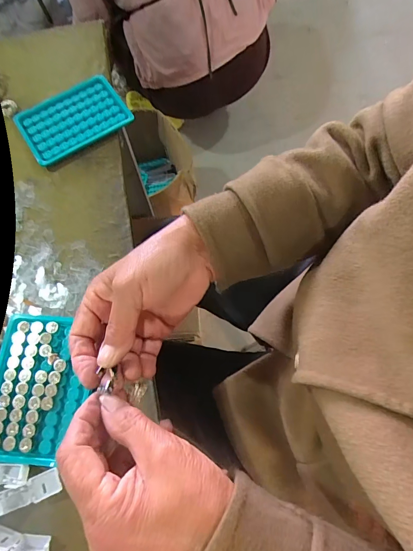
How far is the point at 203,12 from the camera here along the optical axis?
848 mm

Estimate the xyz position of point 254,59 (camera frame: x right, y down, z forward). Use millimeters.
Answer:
(147, -655, 1029)

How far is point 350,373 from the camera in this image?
209 millimetres

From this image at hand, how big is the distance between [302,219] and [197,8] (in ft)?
2.746

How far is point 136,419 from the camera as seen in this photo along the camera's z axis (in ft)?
0.708

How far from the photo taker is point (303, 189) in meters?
0.271

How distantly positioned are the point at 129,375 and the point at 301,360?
121mm

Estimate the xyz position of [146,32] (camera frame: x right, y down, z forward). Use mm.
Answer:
(-156, -628, 878)

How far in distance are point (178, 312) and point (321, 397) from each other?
125mm

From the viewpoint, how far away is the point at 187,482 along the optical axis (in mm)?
191

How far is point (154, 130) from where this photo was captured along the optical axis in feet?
3.293

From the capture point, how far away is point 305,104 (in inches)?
52.48

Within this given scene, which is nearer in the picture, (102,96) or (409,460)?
(409,460)

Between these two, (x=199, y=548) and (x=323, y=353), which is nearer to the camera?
(x=199, y=548)

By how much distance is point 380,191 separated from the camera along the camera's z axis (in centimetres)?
27.8

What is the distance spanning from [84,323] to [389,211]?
8.55 inches

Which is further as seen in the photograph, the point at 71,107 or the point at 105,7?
the point at 105,7

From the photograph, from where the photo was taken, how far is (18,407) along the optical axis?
1.004 feet

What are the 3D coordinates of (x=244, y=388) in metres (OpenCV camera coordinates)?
(0.044, 0.131, 0.393)

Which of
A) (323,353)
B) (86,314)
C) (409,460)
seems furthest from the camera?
(86,314)

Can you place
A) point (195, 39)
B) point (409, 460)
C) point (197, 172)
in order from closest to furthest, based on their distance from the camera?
point (409, 460)
point (195, 39)
point (197, 172)

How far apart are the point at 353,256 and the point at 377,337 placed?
6.4 centimetres

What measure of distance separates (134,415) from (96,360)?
4.8cm
